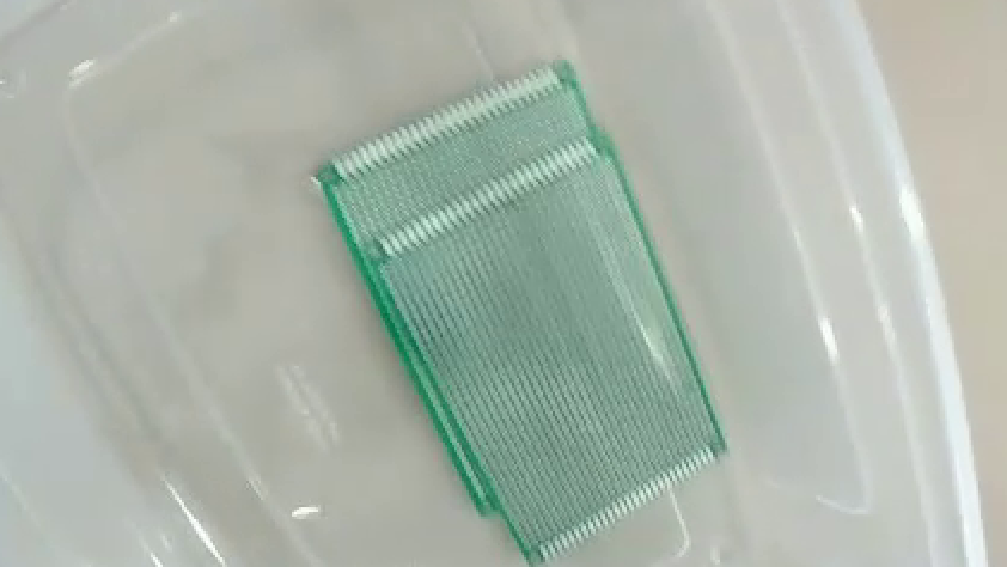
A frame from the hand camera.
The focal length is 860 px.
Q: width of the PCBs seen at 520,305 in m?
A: 0.084 m
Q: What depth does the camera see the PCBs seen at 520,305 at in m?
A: 0.255 m
